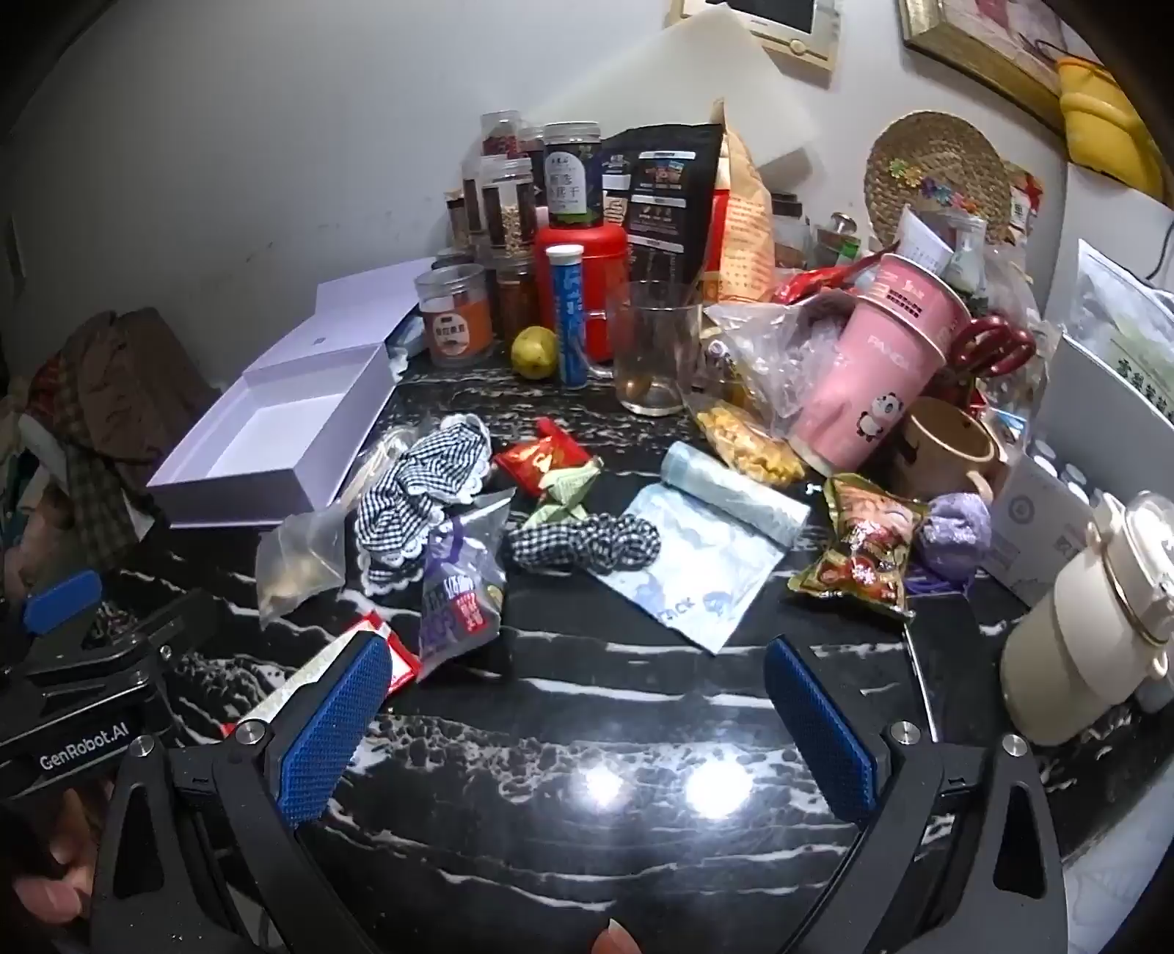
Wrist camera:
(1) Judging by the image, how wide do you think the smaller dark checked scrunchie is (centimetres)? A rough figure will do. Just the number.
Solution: 3
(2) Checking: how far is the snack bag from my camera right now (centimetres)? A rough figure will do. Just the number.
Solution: 24
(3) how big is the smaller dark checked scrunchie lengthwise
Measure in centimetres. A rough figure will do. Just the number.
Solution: 10
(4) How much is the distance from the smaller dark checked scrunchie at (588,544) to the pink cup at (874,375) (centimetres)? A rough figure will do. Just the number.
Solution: 24
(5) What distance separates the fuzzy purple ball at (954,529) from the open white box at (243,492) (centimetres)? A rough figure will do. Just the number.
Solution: 56
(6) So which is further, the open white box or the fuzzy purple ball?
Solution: open white box
